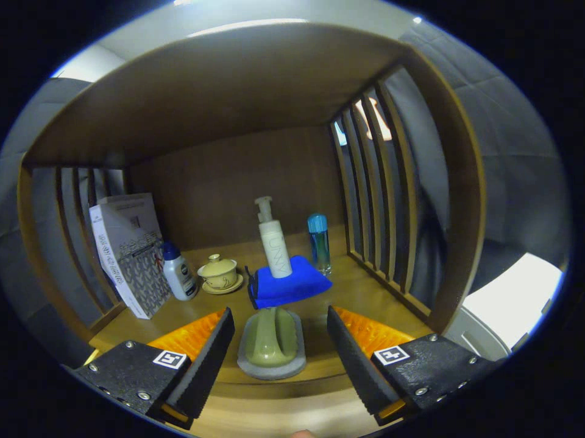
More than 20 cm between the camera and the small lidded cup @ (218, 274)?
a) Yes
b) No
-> a
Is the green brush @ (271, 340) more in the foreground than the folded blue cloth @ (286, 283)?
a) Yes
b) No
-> a
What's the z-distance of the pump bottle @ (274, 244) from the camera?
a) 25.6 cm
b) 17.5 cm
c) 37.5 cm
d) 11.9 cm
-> c
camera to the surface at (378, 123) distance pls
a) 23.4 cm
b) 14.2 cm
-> a
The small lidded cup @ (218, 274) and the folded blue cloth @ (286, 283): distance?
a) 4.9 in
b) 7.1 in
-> a
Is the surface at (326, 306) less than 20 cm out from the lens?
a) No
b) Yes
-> a
